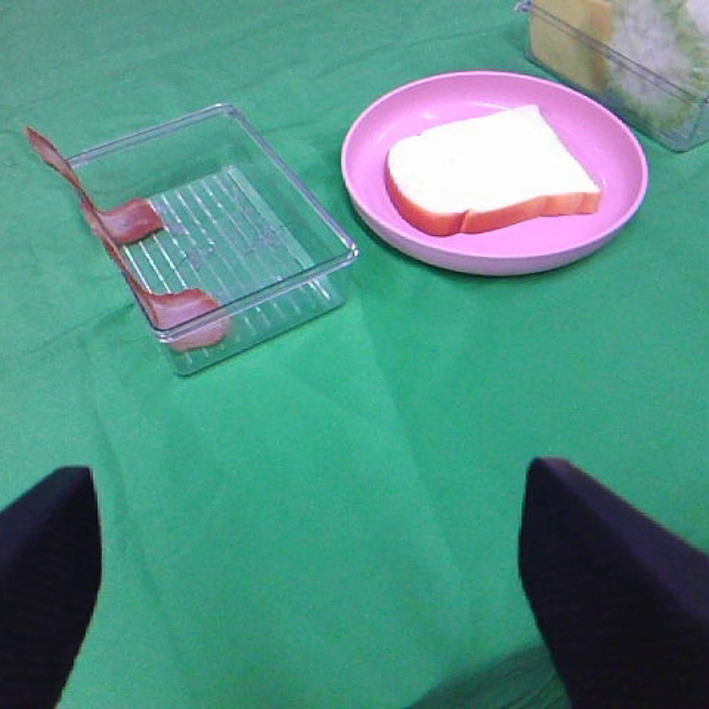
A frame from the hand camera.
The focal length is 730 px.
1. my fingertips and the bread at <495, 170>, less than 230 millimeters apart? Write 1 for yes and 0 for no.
0
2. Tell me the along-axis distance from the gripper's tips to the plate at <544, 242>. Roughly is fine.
The plate at <544, 242>: 380 millimeters.
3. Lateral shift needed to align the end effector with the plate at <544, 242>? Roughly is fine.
167 millimeters to the right or so.
